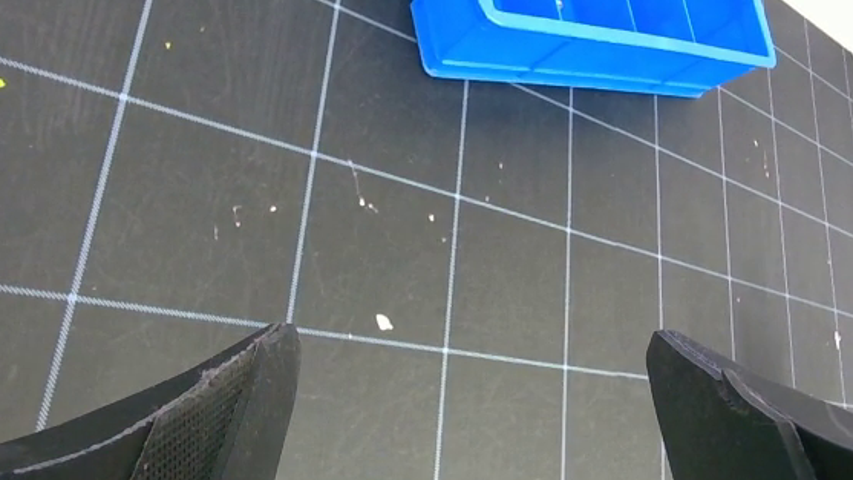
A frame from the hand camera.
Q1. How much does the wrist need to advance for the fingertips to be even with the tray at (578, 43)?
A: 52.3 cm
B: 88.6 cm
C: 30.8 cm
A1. C

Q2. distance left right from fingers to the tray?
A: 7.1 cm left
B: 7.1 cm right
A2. B

